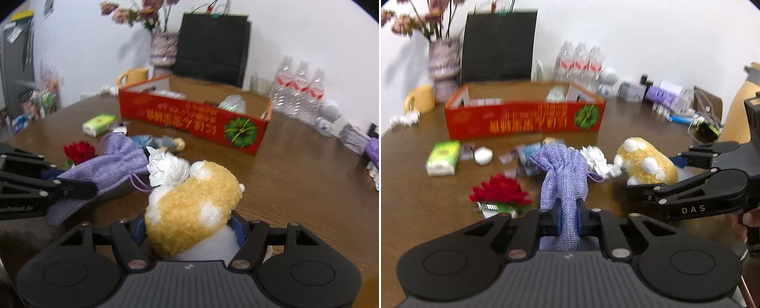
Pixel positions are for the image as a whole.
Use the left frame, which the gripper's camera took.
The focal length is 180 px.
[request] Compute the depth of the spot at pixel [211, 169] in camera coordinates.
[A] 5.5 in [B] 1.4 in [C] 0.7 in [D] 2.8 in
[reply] [A]
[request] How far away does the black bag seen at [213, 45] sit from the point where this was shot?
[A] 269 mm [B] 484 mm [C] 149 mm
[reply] [B]
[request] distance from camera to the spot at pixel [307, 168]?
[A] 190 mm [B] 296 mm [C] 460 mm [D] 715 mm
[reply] [B]
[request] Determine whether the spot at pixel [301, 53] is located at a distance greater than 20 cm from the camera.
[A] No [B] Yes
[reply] [B]
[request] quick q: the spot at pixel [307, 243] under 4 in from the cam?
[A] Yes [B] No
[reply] [A]
